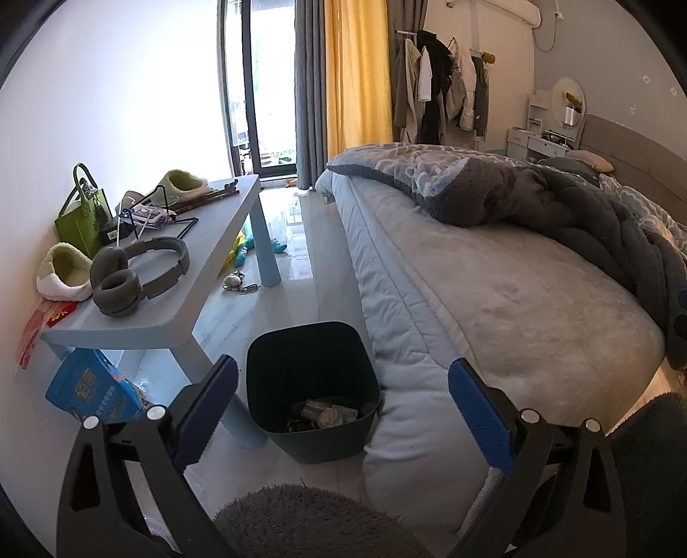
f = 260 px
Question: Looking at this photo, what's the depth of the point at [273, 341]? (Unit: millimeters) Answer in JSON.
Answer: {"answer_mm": 515}

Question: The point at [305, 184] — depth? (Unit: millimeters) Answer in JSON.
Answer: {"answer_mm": 1996}

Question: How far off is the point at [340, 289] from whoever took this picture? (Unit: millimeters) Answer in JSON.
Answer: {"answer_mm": 1051}

